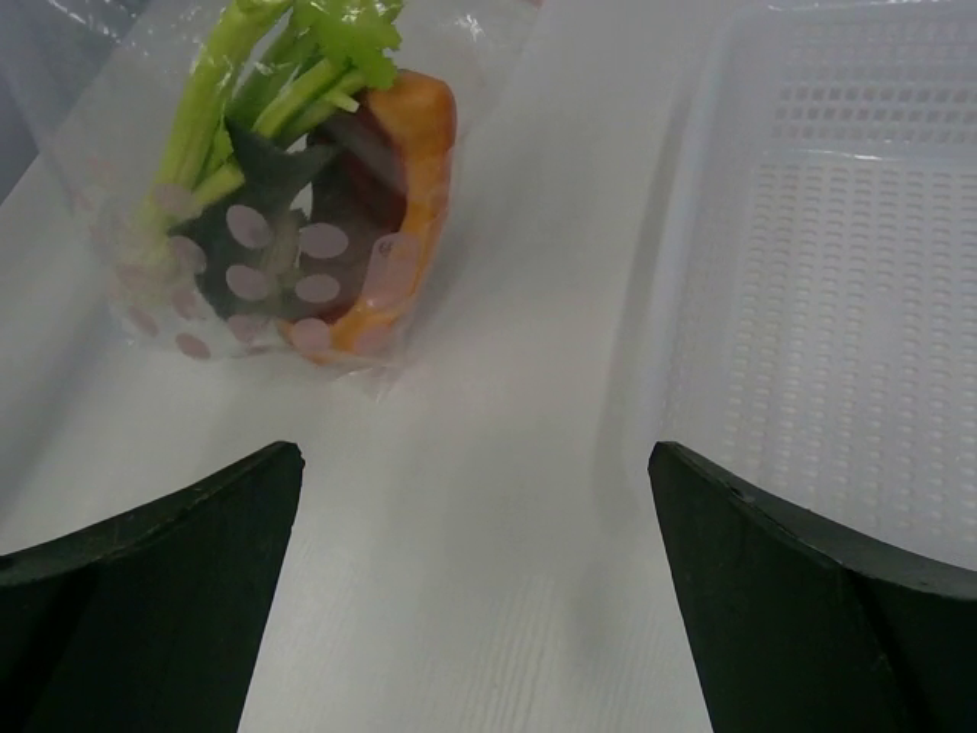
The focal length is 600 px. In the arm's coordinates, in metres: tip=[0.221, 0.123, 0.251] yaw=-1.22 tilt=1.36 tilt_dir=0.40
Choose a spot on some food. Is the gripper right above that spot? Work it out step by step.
Food: pixel (412, 200)
Spot straight below the gripper: (572, 588)
Error right in the image ≈ -0.058 m
Error up in the image ≈ 0.180 m
Image right, in the arm's axes = (cos(yaw), sin(yaw)) = (cos(-1.22), sin(-1.22)) = (0.344, -0.939)
Image up, in the arm's axes = (-sin(yaw), cos(yaw)) = (0.939, 0.344)
Move = error right × image right + error up × image up = -0.058 × (0.344, -0.939) + 0.180 × (0.939, 0.344) = (0.149, 0.116) m
New position = tip + move = (0.221, 0.123) + (0.149, 0.116) = (0.370, 0.239) m
Distance to move = √(0.149² + 0.116²) = 0.189 m
Lined up (within 0.02 m)? 0.189 ≥ 0.02, so no
